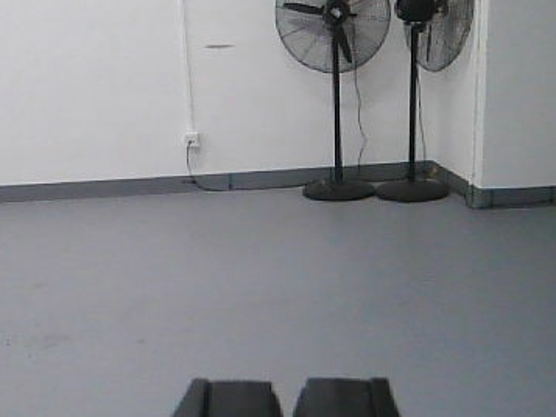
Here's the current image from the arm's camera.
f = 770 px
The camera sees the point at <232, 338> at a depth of 7.9 ft.
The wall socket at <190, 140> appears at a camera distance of 14.1 ft.
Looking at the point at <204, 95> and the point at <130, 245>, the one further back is the point at <204, 95>.
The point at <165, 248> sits 11.0 ft from the camera.
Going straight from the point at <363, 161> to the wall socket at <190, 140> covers 3.2 ft.
